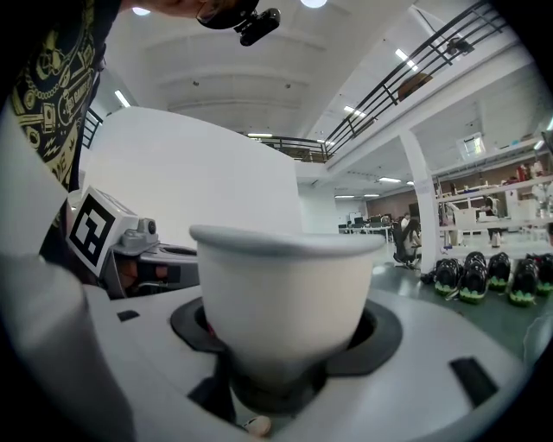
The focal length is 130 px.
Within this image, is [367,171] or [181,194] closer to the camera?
[181,194]

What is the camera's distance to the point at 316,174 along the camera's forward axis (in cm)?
363.5

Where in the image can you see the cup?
[285,293]

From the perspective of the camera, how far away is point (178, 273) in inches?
4.12

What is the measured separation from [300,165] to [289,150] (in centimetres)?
77.7

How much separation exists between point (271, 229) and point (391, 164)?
421.3 cm

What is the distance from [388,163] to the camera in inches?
121.62

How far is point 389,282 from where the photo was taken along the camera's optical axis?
1.602 m

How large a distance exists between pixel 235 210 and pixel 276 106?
570.3 cm

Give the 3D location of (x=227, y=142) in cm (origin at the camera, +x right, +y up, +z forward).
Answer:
(-74.8, 103.6, 156.9)

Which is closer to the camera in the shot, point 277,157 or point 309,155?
point 277,157

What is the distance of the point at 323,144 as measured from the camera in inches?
155.84

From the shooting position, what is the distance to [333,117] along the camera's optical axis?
5.221 meters

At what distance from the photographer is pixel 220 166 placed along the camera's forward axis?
4.951 ft

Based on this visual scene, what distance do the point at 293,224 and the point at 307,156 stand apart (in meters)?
3.121

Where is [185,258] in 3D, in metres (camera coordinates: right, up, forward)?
(-0.105, -0.045, 0.119)

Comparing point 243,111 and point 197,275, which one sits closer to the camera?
point 197,275

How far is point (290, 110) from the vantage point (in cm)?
488.7
